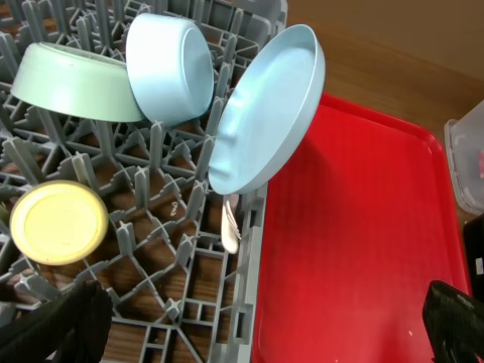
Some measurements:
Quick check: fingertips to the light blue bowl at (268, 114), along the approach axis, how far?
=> Still 28.6 centimeters.
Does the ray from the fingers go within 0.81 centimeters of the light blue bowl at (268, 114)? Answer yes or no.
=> no
